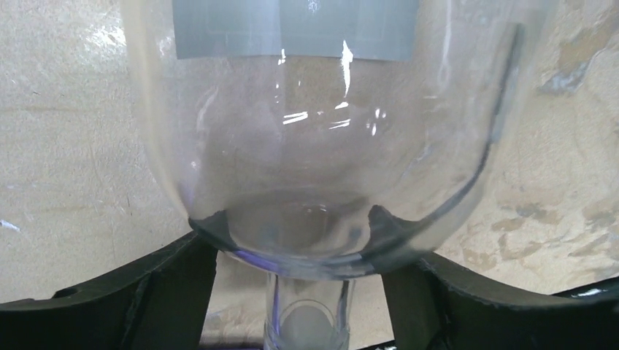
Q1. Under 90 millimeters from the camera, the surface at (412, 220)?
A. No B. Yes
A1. A

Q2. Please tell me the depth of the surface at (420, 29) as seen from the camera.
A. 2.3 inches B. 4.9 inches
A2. B

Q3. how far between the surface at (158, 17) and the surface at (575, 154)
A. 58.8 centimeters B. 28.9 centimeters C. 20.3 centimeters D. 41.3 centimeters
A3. C

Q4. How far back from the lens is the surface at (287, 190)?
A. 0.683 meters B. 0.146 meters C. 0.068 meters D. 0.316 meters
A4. B

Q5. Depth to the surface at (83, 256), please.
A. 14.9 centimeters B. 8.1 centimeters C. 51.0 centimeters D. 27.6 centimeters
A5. A

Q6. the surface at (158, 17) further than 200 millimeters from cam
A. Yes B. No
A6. B

